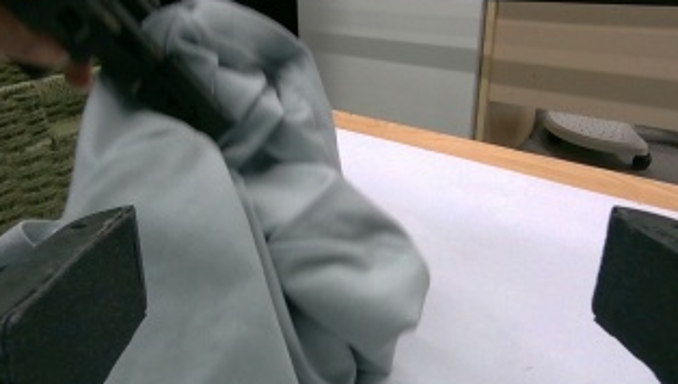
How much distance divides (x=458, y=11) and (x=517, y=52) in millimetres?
206

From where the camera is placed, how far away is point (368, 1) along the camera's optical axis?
4.912 feet

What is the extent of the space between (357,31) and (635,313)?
158.4cm

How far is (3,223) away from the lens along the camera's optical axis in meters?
0.373

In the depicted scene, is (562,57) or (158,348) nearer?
(158,348)

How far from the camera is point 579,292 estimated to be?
0.299m

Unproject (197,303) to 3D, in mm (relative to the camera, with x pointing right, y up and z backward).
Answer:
(-52, -41, -172)

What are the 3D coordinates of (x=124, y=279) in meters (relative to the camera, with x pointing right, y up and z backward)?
(-0.038, -0.015, -0.081)

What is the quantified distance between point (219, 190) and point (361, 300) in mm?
78

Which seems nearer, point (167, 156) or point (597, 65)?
point (167, 156)

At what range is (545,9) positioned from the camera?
126.7 cm

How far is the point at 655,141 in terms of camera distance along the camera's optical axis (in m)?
1.814

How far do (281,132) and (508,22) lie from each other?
1.303 m

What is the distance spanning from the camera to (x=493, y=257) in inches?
13.11

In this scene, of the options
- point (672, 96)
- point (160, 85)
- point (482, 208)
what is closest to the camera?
point (160, 85)

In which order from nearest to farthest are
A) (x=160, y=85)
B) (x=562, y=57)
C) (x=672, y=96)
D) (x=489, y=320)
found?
1. (x=160, y=85)
2. (x=489, y=320)
3. (x=672, y=96)
4. (x=562, y=57)

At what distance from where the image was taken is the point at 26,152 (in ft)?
1.221

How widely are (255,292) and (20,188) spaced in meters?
0.309

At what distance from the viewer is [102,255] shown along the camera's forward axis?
0.075 meters

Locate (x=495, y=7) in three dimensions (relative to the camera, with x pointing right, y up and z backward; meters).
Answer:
(0.444, 0.524, -1.341)

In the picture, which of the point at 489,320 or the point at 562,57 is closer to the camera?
the point at 489,320

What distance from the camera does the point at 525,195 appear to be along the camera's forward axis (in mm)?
408

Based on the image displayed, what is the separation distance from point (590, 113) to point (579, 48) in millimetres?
182
